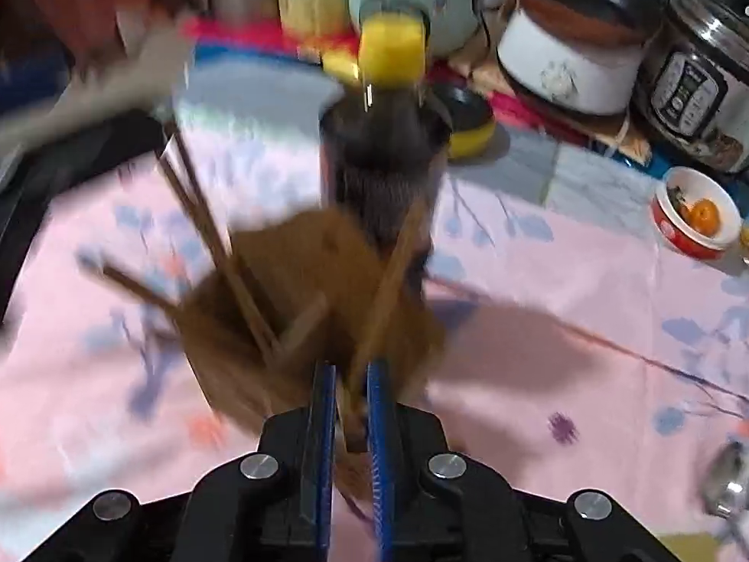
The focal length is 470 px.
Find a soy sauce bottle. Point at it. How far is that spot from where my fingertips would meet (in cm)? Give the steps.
Where the fingertips would meet: at (353, 384), depth ≈ 12.9 cm
Soy sauce bottle: at (384, 132), depth ≈ 23.8 cm
Ahead = object depth - fingertip depth = 23.8 - 12.9 = 10.9 cm
Right of the fingertips ≈ 1.7 cm
Down from the fingertips ≈ -9.9 cm
Total distance = √(ahead² + right² + down²) = √(10.9² + 1.7² + (-9.9)²) = 14.8 cm
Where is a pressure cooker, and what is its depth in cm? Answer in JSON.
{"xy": [715, 77], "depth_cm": 46.5}
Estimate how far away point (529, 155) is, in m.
0.60
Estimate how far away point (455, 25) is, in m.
0.66
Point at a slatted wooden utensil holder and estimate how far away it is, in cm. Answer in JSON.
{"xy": [299, 292], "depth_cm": 28.0}
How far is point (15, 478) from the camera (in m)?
0.29
